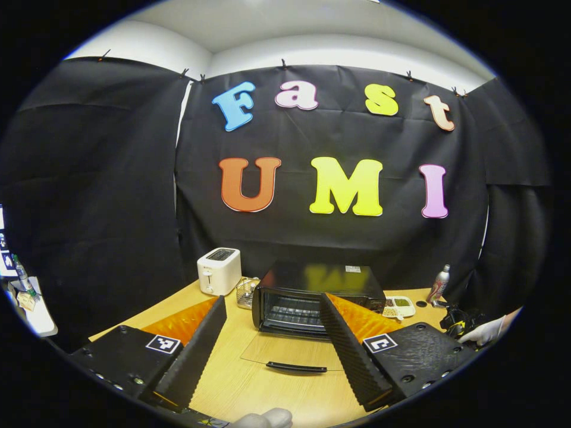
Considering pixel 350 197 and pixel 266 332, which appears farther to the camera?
pixel 350 197

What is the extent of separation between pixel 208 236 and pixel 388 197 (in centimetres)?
87.1

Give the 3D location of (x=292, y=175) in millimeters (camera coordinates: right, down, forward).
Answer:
(31, -189, 810)

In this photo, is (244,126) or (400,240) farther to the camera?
(244,126)

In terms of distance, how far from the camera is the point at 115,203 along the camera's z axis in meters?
0.525

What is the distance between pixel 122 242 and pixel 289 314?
2.365ft

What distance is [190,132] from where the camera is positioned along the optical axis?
0.815 metres

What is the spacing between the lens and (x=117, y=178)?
524 mm

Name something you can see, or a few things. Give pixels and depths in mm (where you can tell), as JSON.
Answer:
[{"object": "black electric oven", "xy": [314, 294], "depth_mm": 386}, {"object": "white toaster", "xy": [219, 270], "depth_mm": 584}, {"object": "handle", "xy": [297, 367]}, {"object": "wire basket", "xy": [245, 291]}]

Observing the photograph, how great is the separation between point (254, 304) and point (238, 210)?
1.744 ft

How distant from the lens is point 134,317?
1.153 ft

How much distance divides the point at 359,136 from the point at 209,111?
0.787m

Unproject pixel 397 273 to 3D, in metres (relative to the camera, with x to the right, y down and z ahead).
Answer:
(0.527, 0.312, 0.741)

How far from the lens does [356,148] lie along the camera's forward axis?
2.492 feet

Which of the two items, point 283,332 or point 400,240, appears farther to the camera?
point 400,240

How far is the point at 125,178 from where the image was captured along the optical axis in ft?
1.836

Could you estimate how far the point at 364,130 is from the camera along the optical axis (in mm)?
745

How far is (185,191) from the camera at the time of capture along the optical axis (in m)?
0.838
